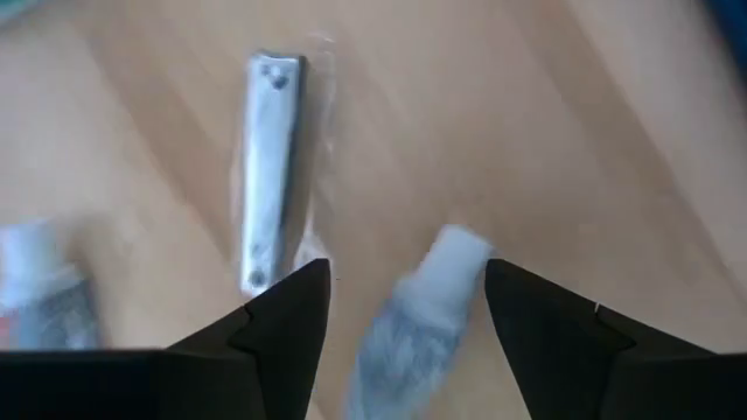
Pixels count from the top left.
In this photo, is the wrapped nail clipper on the left or the right side of the gripper?

left

Direction in the image for moving the wrapped nail clipper to the white-capped small tube? Answer up or down.

down

Is it true that advancing the gripper 1 cm would make its fingertips overshoot the wrapped nail clipper? (yes/no)

no

If the robot picked up the white-capped small tube, would it need to carry it left or right to reach the wrapped nail clipper?

left

